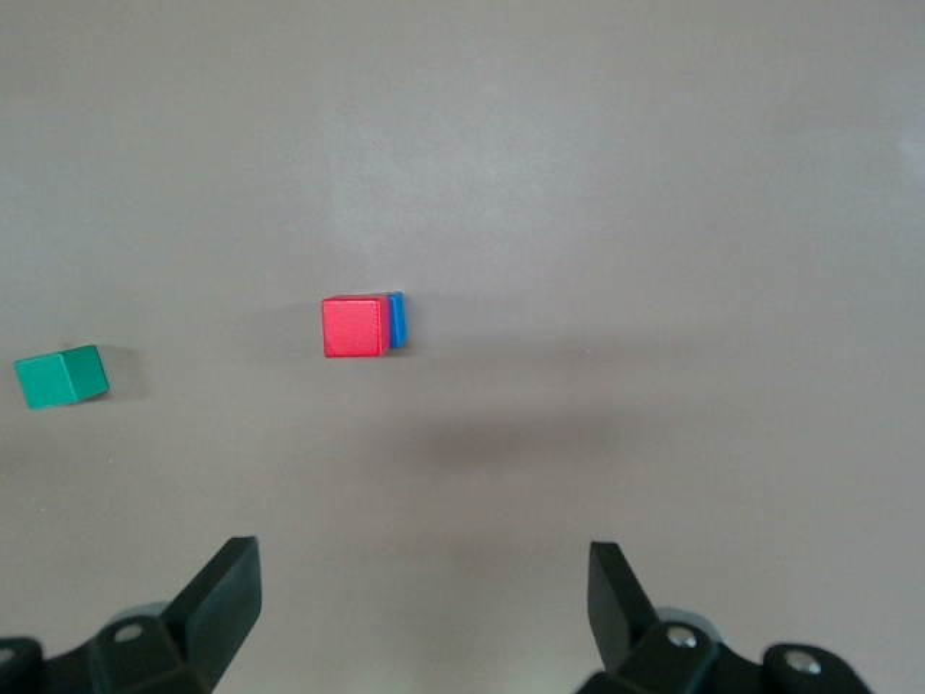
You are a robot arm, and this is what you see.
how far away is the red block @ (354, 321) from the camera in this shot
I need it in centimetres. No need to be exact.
About 47 cm from the camera.
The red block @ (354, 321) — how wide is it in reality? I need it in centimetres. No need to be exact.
About 6 cm across.
